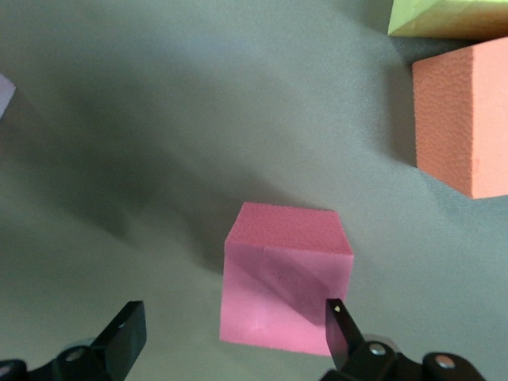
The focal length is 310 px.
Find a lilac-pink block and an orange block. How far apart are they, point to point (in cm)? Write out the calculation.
Lilac-pink block: pixel (288, 261), depth ≈ 14.0 cm
Orange block: pixel (461, 85), depth ≈ 11.9 cm
Offset in the image plane ≈ 9.8 cm
Depth offset = 14.0 - 11.9 = 2.1 cm
Distance = sqrt(offset in the image plane^2 + depth offset^2) = sqrt(9.8^2 + 2.1^2) = 10.0 cm
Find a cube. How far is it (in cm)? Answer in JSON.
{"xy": [443, 19], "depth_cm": 12.6}
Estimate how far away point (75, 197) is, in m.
0.211
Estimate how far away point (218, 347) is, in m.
0.234
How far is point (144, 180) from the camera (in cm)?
20.1
